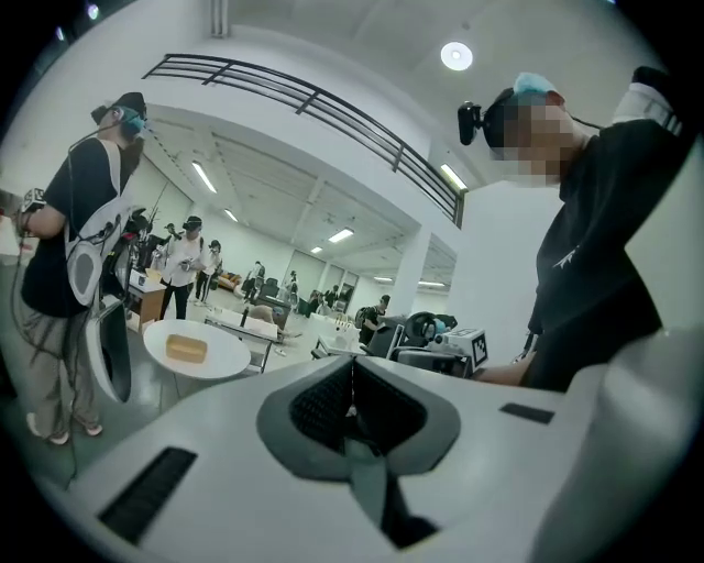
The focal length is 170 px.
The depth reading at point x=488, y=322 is 1.85 m.
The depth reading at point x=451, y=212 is 2.76 m.
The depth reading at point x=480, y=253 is 2.21 m.
